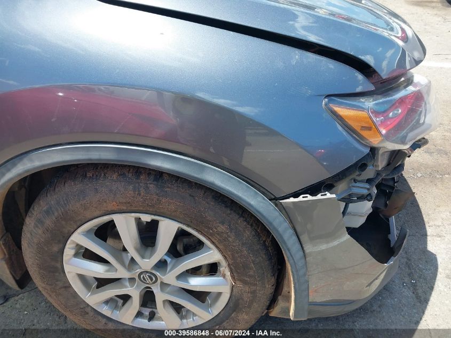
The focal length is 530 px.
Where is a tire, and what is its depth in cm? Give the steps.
Position in the image: (158, 201)
Edge pixels: (26, 218), (276, 260)
Span in pixels = √((276 − 26)² + (260 − 218)²) = 254 px
Actual span ≈ 69.7 cm
Distance = focal length × actual span ÷ span in pixels = 530 × 69.7 ÷ 254 = 145.4 cm
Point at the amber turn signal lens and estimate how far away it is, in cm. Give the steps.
Position in the image: (359, 123)
Edge pixels: (330, 104), (381, 140)
Span in pixels = √((381 − 330)² + (140 − 104)²) = 62 px
Actual span ≈ 15.9 cm
Distance = focal length × actual span ÷ span in pixels = 530 × 15.9 ÷ 62 = 135.9 cm
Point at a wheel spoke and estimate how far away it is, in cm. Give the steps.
Position in the image: (92, 268)
Edge pixels: (65, 262), (127, 275)
Span in pixels = √((127 − 65)² + (275 − 262)²) = 63 px
Actual span ≈ 18.8 cm
Distance = focal length × actual span ÷ span in pixels = 530 × 18.8 ÷ 63 = 158.2 cm
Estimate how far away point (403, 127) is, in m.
1.43
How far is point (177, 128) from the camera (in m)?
1.34
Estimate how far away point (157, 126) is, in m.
1.34
